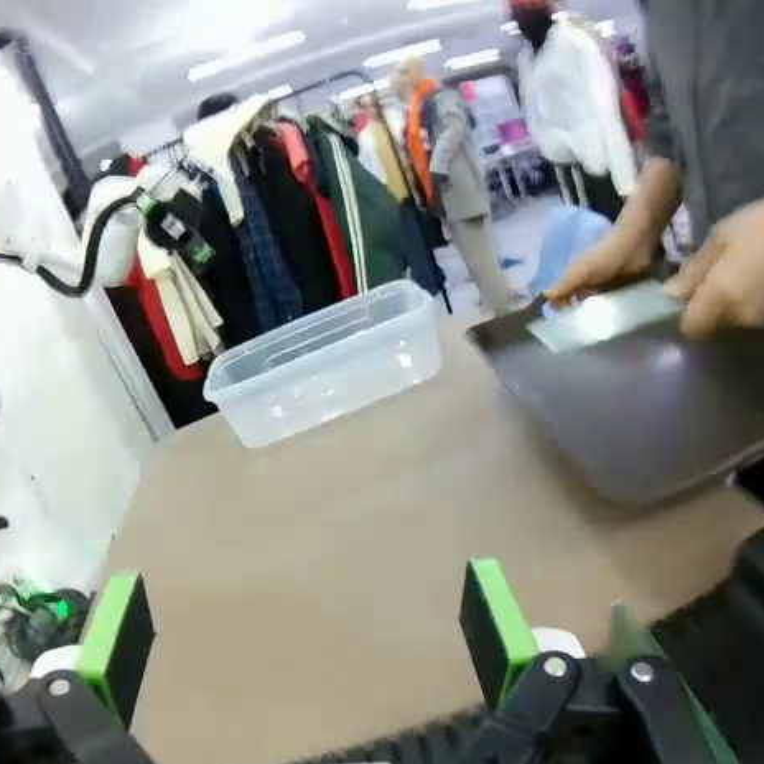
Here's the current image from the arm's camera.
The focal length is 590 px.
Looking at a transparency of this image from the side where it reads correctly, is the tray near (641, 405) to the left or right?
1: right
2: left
1
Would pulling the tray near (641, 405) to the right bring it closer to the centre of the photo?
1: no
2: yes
1
